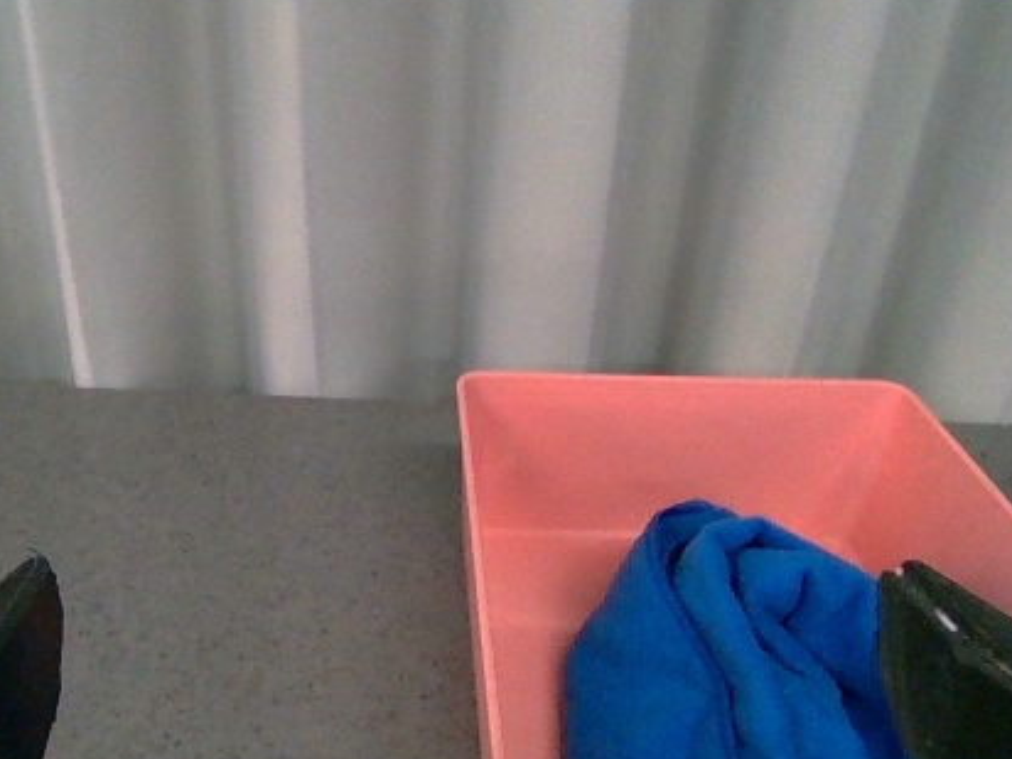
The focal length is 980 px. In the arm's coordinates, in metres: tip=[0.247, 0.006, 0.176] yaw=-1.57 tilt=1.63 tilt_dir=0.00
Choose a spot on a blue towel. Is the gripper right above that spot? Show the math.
Blue towel: pixel (730, 725)
Where the gripper would land: below the picture
Gap right in the picture ≈ 0.124 m
Gap up in the picture ≈ 0.188 m
Picture right, in the arm's axes = (cos(yaw), sin(yaw)) = (cos(-1.57), sin(-1.57)) = (0.001, -1.000)
Picture up, in the arm's axes = (-sin(yaw), cos(yaw)) = (1.000, 0.001)
Move = gap right × picture right + gap up × picture up = 0.124 × (0.001, -1.000) + 0.188 × (1.000, 0.001) = (0.188, -0.124) m
Target = tip + move = (0.247, 0.006) + (0.188, -0.124) = (0.435, -0.118) m
Length of the move = √(0.188² + (-0.124)²) = 0.225 m
Lined up (within 0.02 m)? 0.225 ≥ 0.02, so no
